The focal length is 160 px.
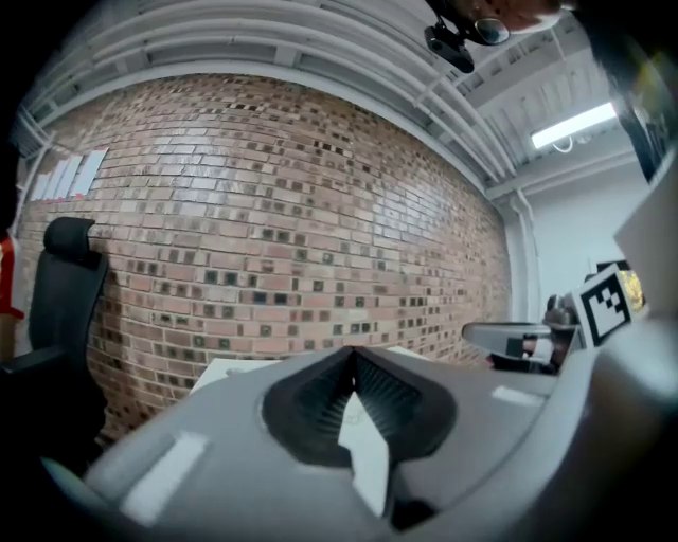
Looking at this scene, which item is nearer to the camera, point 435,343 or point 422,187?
point 435,343

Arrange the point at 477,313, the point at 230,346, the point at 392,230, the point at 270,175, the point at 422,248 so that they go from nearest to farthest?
the point at 230,346
the point at 270,175
the point at 392,230
the point at 422,248
the point at 477,313

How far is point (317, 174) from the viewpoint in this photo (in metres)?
0.640

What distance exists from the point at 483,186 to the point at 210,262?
2798 millimetres

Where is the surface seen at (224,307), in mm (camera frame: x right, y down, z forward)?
(-400, 133, 454)

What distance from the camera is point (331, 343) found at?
58.9 cm

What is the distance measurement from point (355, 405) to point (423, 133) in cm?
183.7

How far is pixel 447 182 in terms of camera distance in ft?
3.651

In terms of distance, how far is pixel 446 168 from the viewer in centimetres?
115.3

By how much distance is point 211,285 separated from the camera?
443 mm

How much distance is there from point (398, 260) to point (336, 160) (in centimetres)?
58.3

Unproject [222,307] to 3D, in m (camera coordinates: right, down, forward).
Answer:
(-0.403, 0.133, 0.452)

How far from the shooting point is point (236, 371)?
0.361 m

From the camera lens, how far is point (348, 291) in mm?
643

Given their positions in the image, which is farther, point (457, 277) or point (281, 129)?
point (457, 277)

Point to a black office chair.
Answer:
[64, 275]

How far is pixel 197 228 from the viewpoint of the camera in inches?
17.11

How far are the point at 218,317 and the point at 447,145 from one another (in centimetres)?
226.8
